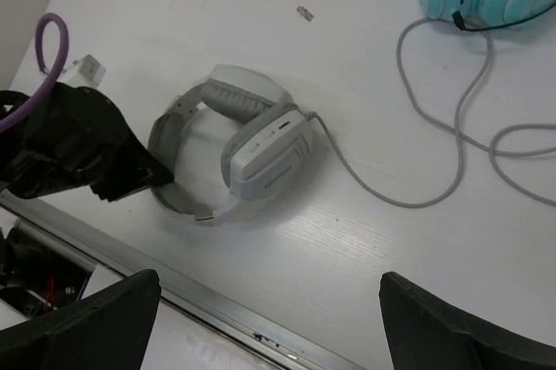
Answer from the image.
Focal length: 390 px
If a gripper meant to grasp the rightmost of the earcup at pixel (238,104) or the teal headphones in the image slipped onto the other one, which did it end up grasping?

the earcup

If you convert top-origin pixel y to y-up coordinates using y' = height - y, which has the larger y', the earcup or the teal headphones?

the teal headphones

If the robot grabbed the earcup when it meant to grab the teal headphones, did it err to the left or right?

left

